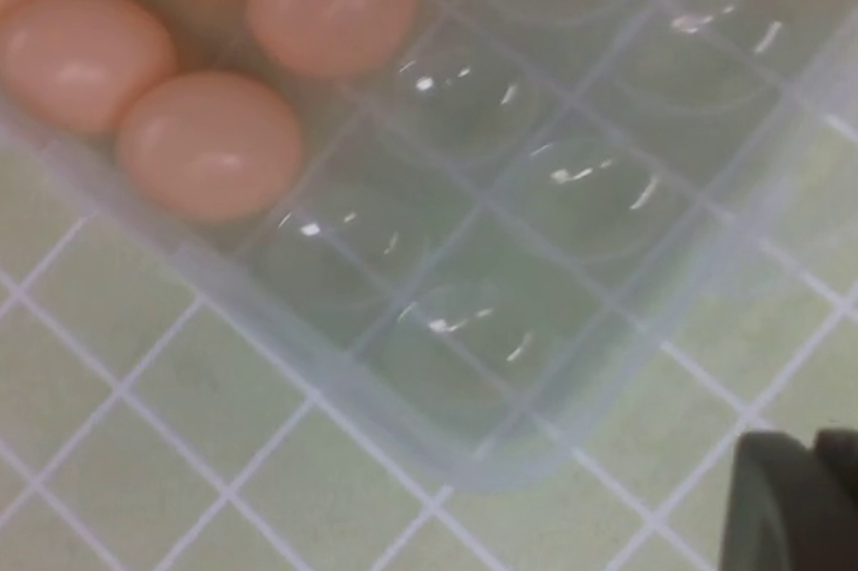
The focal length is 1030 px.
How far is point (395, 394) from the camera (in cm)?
30.7
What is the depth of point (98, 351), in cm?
32.9
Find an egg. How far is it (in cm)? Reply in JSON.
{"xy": [79, 52], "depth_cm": 30.1}
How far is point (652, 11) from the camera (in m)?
0.308
